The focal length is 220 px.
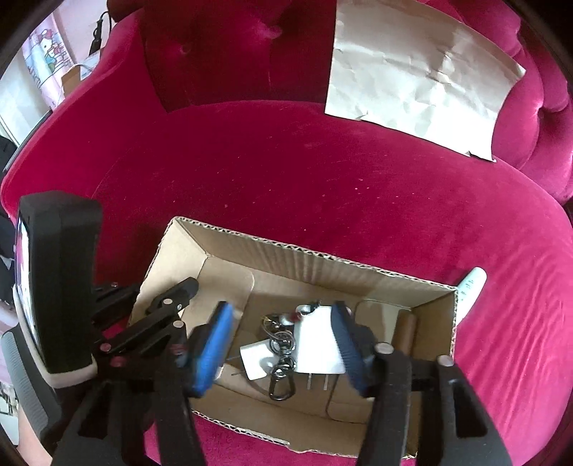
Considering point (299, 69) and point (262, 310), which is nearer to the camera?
point (262, 310)

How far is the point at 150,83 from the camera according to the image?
32.7 centimetres

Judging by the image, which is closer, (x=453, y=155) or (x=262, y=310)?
(x=262, y=310)

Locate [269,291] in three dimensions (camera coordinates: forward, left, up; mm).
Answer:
(190, 12, -39)

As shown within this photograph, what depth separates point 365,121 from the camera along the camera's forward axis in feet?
0.90

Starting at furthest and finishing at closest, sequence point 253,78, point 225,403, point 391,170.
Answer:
point 253,78 → point 391,170 → point 225,403

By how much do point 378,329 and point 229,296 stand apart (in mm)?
134

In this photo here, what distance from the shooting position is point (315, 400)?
14.7 cm

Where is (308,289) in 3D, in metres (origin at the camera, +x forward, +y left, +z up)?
(0.187, -0.022, -0.036)

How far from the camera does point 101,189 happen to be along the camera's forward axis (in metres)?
0.28

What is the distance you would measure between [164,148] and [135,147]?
9.6 cm

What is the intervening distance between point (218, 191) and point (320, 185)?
0.381 ft

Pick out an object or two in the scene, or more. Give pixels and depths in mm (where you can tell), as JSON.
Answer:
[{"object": "white tube", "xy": [471, 287]}, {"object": "brown cylinder", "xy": [405, 332], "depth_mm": 156}, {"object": "magenta velvet sofa seat", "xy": [322, 179], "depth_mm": 235}]

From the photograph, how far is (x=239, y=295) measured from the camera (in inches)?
7.49

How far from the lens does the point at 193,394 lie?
0.187 feet

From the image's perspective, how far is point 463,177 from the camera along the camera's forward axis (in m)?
0.22

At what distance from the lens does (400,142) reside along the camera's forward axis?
250mm

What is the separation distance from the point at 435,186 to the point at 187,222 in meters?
0.27
